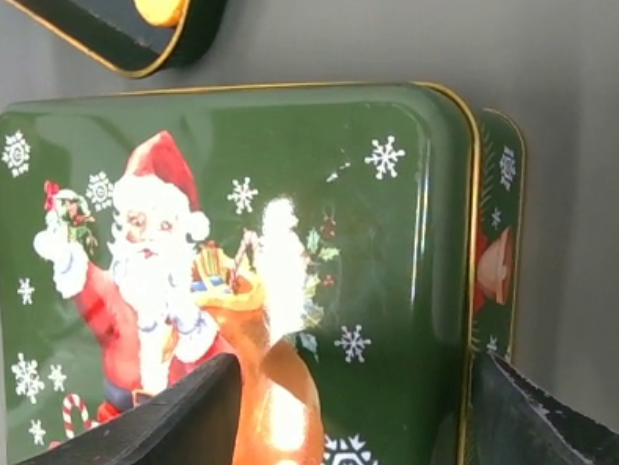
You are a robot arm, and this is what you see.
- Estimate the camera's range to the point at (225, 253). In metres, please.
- About 0.16 metres
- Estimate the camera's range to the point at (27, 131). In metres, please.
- About 0.21 metres
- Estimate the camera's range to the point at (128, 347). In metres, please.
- About 0.18 metres
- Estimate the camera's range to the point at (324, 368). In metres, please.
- About 0.14 metres
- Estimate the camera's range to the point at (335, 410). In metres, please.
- About 0.14 metres
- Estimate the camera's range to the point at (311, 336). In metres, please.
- About 0.14 metres
